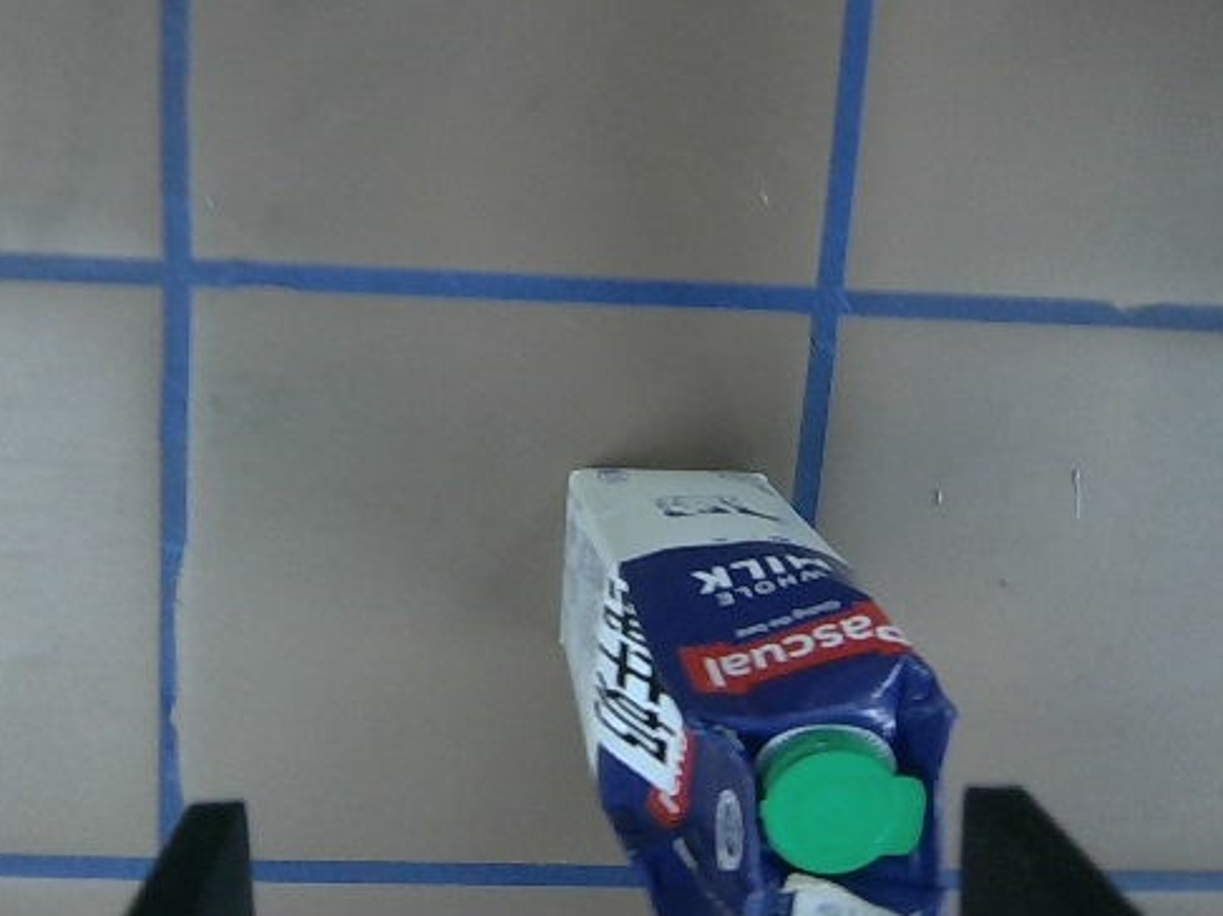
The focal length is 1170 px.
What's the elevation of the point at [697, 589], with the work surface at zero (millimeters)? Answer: ~133 millimeters
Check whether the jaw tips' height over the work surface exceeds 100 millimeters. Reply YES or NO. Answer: YES
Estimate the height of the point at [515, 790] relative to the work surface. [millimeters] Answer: ~0 millimeters
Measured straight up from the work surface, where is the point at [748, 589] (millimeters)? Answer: ~138 millimeters
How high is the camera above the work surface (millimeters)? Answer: ~423 millimeters
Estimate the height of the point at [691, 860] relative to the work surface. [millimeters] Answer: ~166 millimeters
